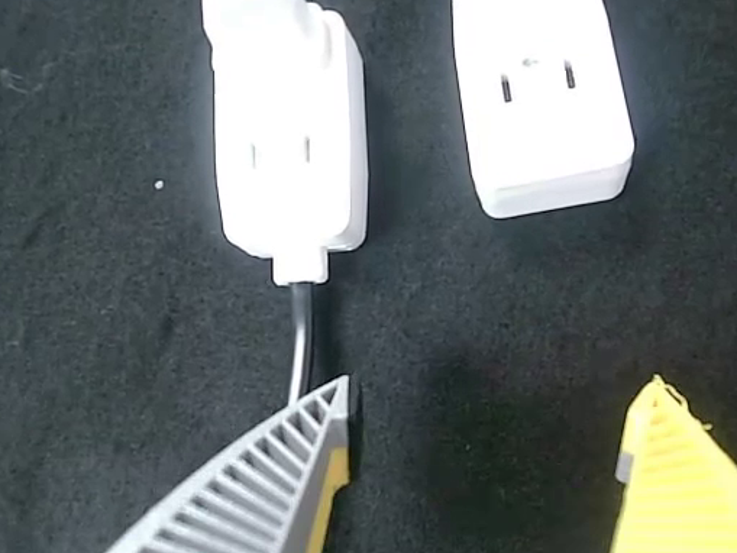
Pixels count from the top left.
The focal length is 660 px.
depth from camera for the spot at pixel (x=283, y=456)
10.4cm.
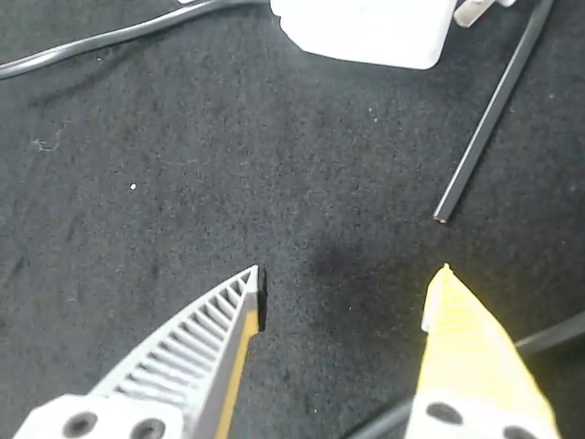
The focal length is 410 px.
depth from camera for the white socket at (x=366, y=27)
12.1cm.
